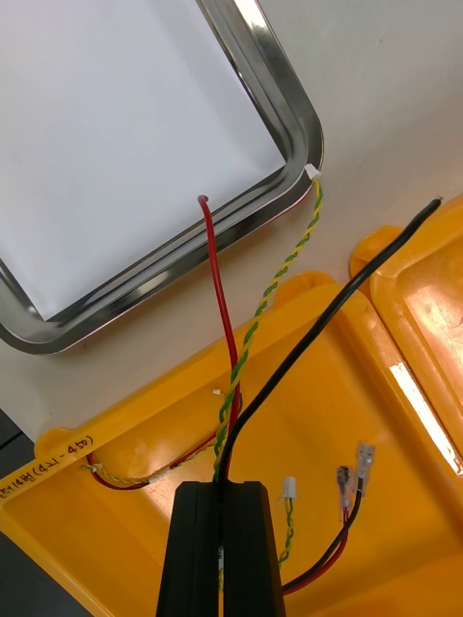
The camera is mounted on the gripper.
Q1. Where along the depth axis is pixel (287,130), counting from the camera, in centimeters? Number only.
A1. 24.1

Q2. Where along the depth axis is pixel (285,319), counting from the camera, in centimeters? Number only.
A2. 22.1

Q3. Where along the depth axis is pixel (308,239), counting from the camera, in centimeters? Number only.
A3. 27.2

